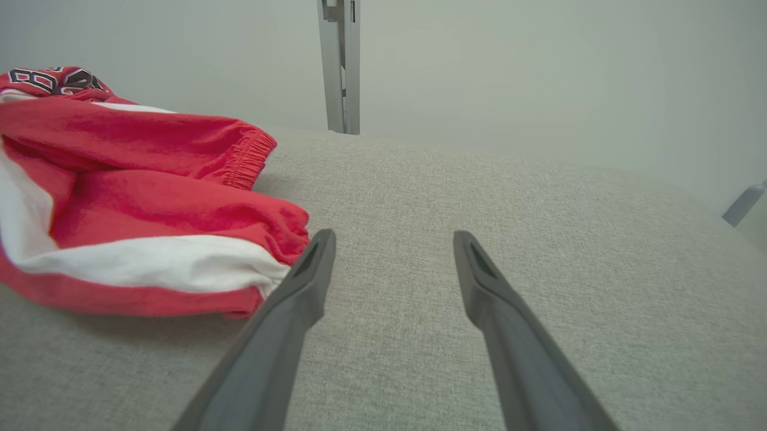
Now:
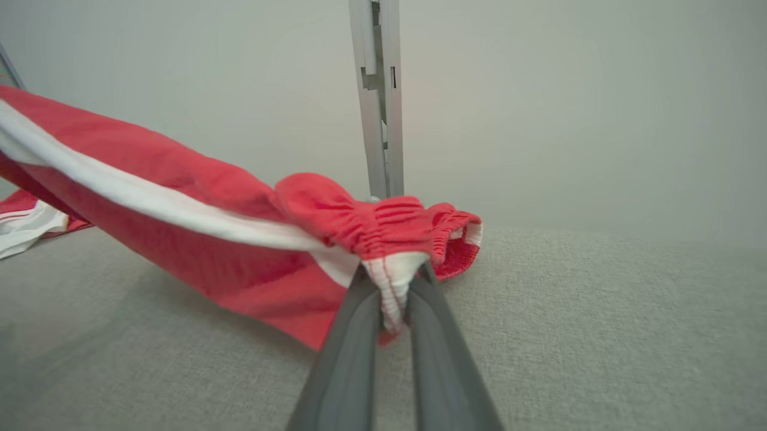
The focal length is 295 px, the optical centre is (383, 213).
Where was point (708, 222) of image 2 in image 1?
[604, 164]
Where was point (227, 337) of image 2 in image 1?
hidden
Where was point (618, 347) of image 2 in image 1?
[499, 201]
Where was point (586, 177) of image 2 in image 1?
[514, 120]
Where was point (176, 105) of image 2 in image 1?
[124, 22]
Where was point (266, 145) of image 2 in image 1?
[224, 72]
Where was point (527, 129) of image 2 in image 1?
[468, 73]
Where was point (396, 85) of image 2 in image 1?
[355, 20]
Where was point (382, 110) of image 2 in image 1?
[341, 44]
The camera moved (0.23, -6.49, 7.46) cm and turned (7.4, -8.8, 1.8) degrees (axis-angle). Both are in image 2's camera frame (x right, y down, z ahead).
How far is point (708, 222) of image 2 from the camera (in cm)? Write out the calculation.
In image 1: (604, 164)
Lens distortion: too large to triangulate
Depth ≈ 51.0 cm
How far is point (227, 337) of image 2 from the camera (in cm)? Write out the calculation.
In image 1: hidden, so can't triangulate
Depth ≈ 20.1 cm
